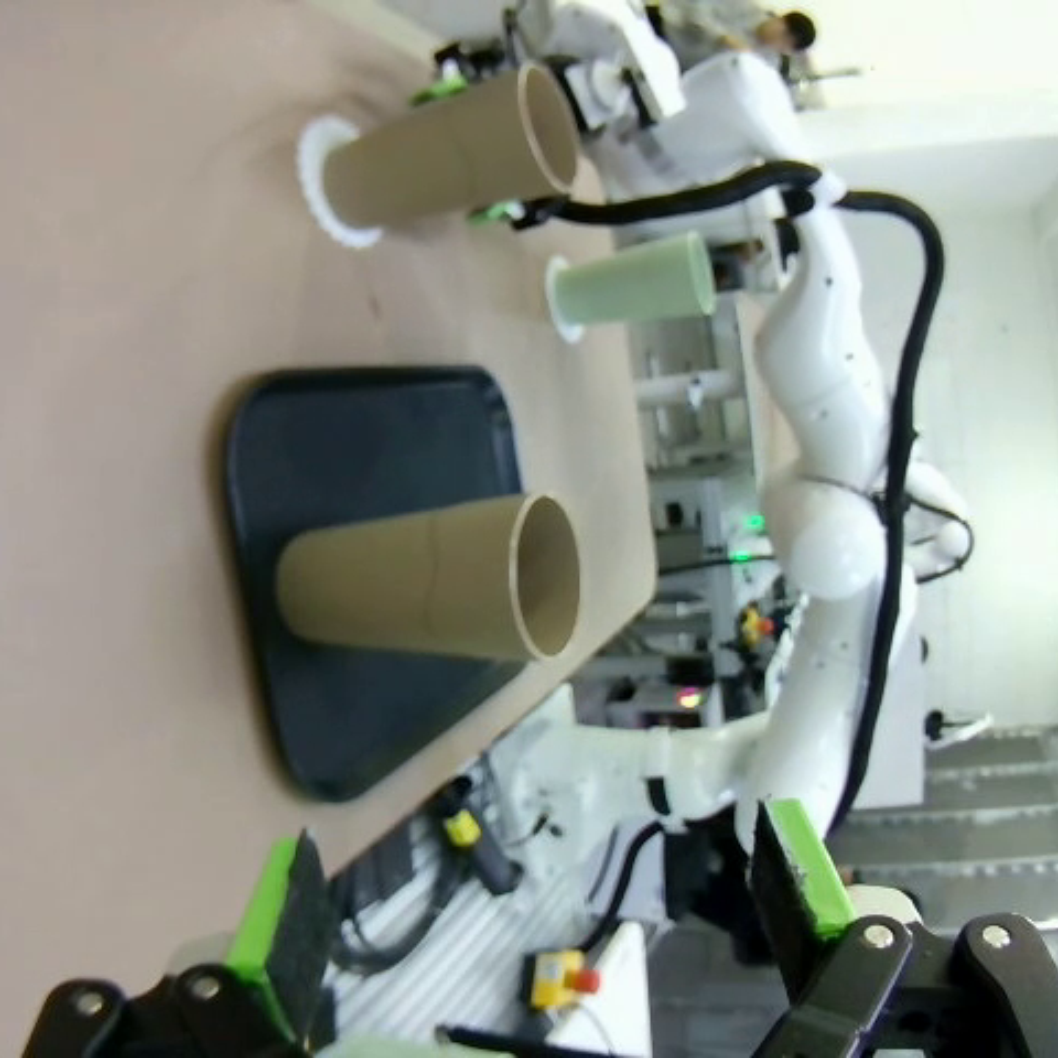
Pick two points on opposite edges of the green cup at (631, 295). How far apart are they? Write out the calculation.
True span ≈ 7.6 cm
Edges: (622, 249), (637, 321)
Span in the image = √((637 − 622)² + (321 − 249)²) = 74 px
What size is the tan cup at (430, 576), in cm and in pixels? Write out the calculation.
True span ≈ 16.9 cm
Edges: (276, 576), (578, 576)
Span in the image = 578 − 276 = 302 px
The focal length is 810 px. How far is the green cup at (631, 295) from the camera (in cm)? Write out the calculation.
Distance from the camera = focal length × true span ÷ span in the image = 810 × 7.6 ÷ 74 = 83.2 cm
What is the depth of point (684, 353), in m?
3.794
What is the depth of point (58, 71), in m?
0.315
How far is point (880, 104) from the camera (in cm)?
298.2
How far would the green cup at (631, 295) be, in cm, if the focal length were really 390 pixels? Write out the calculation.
Distance from the camera = focal length × true span ÷ span in the image = 390 × 7.6 ÷ 74 = 40.1 cm
